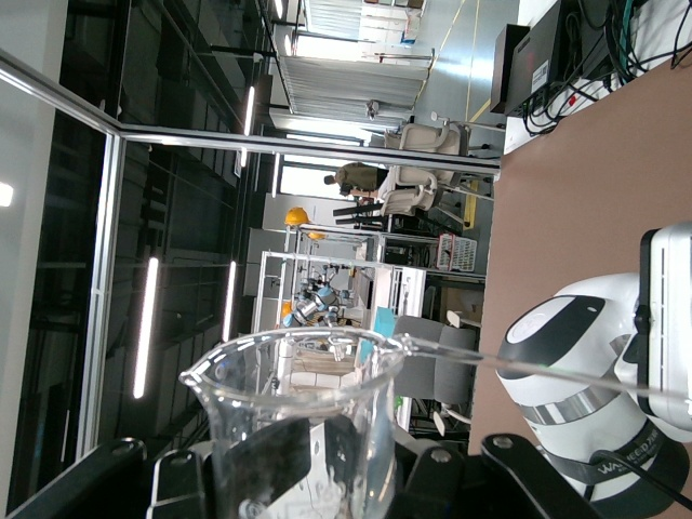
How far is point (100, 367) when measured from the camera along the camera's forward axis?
117.9cm

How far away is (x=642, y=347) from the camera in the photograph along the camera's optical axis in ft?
0.88

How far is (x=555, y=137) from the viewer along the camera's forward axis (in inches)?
36.77

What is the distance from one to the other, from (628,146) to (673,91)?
0.10 metres

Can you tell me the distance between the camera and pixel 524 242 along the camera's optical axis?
3.403 ft

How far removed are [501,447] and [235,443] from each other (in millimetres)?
63

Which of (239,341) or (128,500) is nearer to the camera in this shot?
(128,500)

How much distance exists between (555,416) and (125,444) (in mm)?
363

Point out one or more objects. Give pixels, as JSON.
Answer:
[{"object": "clear cup", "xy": [301, 423]}]

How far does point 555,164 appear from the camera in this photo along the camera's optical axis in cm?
92.2

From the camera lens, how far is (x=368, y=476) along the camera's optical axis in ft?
0.34

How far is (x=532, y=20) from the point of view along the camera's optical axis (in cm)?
113.1

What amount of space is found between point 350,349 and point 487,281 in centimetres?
119.8

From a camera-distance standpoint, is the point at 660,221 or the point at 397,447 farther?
the point at 660,221

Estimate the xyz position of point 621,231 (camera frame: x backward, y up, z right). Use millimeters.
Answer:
(-683, 48, 449)

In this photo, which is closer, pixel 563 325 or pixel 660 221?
pixel 563 325

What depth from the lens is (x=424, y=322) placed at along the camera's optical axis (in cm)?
216.6

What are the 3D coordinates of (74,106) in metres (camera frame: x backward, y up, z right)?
(-0.968, 0.362, -0.641)
